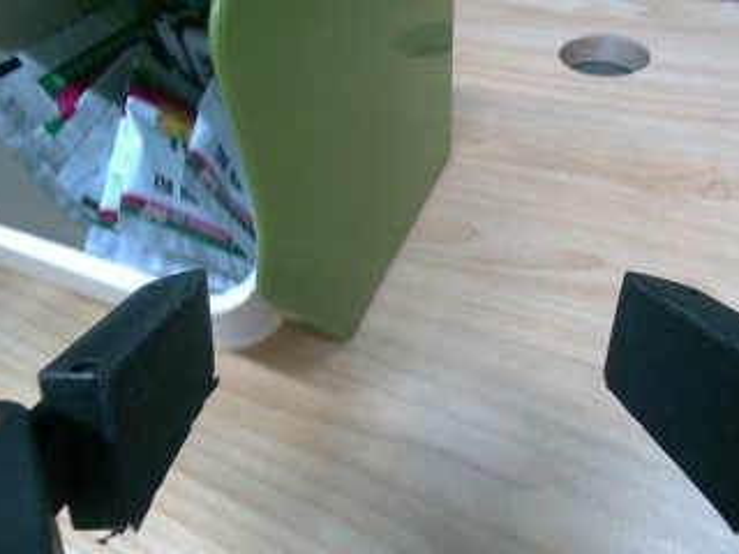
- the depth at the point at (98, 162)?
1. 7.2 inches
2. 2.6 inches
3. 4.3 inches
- 1. 7.2 inches
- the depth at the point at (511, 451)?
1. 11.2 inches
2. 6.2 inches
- 2. 6.2 inches
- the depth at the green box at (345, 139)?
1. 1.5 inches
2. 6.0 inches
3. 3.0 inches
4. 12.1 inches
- 2. 6.0 inches
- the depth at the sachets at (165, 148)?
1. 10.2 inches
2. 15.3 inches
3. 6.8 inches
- 3. 6.8 inches
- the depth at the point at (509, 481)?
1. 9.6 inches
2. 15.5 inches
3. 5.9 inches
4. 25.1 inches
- 3. 5.9 inches
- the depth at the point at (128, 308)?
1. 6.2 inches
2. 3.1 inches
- 2. 3.1 inches
